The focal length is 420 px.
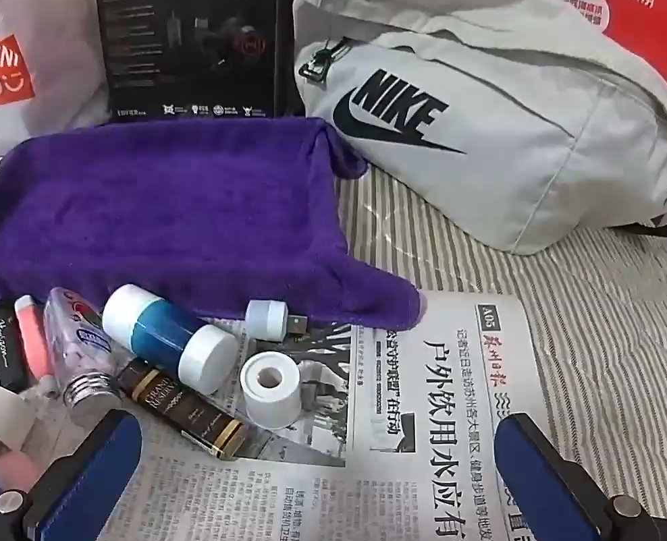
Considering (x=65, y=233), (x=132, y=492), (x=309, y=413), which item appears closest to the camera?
(x=132, y=492)

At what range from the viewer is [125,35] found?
0.37 meters

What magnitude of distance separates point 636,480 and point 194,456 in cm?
26.3

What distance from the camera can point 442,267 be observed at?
305 mm

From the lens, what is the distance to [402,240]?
323 millimetres

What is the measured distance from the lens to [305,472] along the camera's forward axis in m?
0.19

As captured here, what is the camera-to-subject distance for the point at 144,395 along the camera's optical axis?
0.651 ft

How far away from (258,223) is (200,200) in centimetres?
6.2

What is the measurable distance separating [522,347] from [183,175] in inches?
12.37

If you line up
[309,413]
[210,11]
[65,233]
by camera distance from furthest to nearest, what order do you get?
[210,11]
[65,233]
[309,413]

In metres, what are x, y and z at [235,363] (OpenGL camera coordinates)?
(-0.056, -0.053, -0.229)

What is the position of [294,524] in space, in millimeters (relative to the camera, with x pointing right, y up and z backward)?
(-17, -116, -165)

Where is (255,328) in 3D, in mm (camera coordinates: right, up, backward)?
(-44, -32, -230)

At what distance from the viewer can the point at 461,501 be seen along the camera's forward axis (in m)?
0.18

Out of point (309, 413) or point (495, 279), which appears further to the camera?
point (495, 279)

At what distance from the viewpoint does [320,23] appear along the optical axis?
36.3 centimetres

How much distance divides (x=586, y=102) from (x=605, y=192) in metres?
0.07

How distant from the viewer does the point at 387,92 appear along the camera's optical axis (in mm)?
332

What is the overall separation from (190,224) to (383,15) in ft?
0.83

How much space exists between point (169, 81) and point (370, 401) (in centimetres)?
40.9

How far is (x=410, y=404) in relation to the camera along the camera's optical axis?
0.707 ft

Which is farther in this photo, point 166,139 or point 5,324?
point 166,139

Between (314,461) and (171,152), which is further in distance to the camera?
(171,152)
